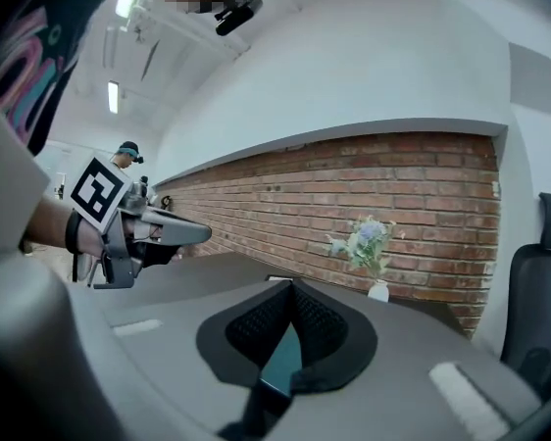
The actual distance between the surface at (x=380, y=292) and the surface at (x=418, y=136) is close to 60 cm.
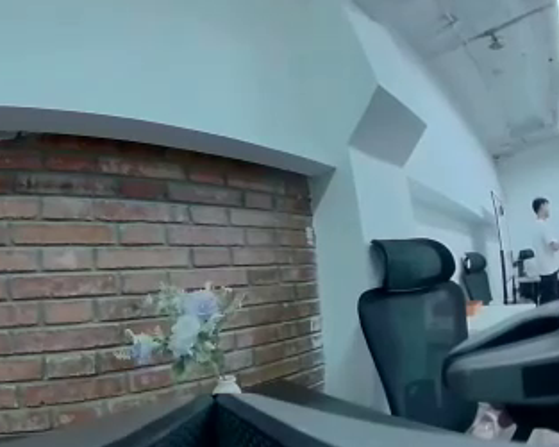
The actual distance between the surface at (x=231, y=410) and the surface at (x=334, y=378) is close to 91 cm.
